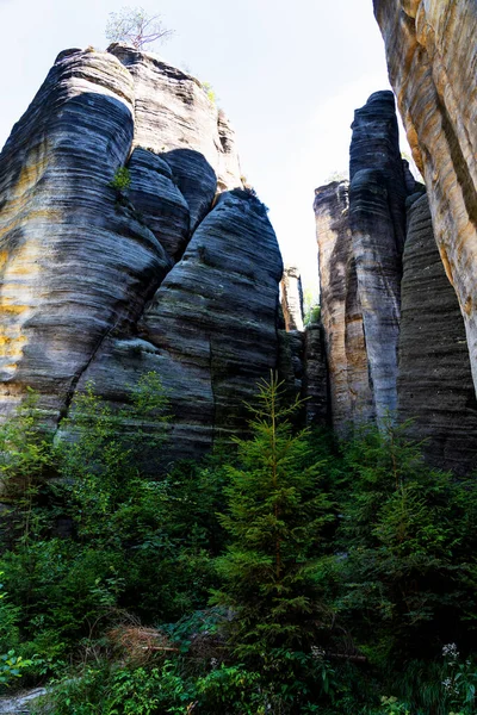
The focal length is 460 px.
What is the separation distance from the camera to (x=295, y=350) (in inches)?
812

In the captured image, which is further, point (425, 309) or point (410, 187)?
point (410, 187)

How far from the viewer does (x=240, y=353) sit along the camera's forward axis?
13.0 m

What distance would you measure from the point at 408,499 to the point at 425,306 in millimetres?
6578

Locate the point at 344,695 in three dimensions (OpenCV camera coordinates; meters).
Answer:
(1.06, 3.38, 4.57)

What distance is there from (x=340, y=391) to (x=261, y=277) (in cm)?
654

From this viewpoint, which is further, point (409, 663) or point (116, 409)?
point (116, 409)

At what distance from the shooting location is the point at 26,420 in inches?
331

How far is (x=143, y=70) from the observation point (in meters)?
17.4

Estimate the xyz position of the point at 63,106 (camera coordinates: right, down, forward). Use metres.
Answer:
(-4.77, -6.85, 12.48)

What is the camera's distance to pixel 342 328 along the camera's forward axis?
19344 mm

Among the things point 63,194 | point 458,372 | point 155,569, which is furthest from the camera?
point 63,194

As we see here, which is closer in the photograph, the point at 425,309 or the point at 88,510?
the point at 88,510

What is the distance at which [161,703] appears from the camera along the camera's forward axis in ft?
14.6

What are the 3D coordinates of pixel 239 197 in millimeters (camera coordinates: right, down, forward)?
(21, -5690, 16219)

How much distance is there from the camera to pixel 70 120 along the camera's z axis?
12281 millimetres

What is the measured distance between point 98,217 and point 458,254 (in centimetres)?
872

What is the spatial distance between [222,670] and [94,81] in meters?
15.3

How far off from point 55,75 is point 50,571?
45.5ft

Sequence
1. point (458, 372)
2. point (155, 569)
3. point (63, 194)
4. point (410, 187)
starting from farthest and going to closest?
point (410, 187) > point (63, 194) > point (458, 372) > point (155, 569)

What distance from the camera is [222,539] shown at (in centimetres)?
881

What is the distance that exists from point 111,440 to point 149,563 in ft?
10.9

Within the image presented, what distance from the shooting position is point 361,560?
18.7 ft
